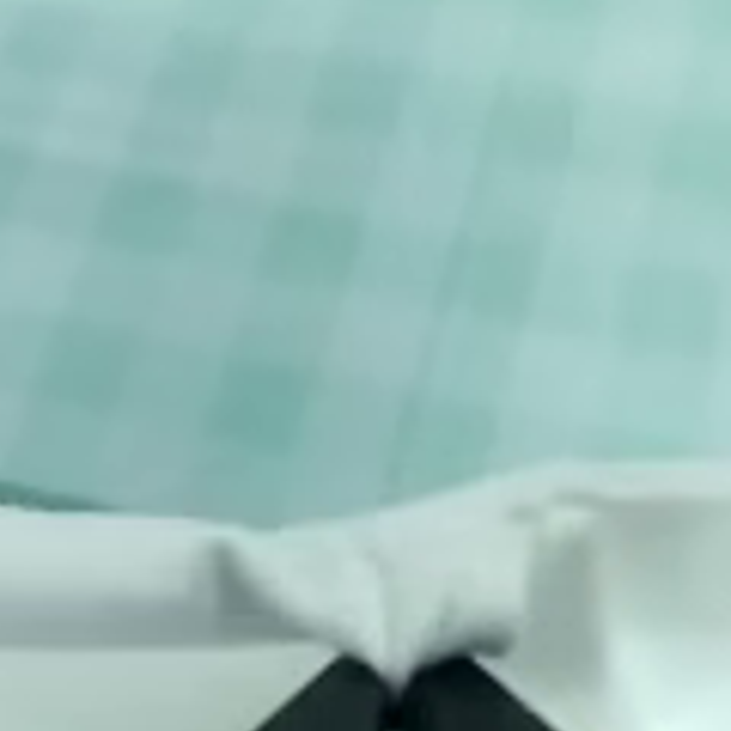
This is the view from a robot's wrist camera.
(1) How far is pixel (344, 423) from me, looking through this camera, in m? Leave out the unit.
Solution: 0.586
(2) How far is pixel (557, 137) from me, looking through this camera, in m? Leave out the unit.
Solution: 0.623
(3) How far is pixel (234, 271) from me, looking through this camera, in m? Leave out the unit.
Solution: 0.617
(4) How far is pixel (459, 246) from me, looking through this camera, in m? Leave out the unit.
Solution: 0.611
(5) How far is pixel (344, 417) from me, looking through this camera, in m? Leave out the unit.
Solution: 0.587
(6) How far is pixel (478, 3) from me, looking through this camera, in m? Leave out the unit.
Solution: 0.654
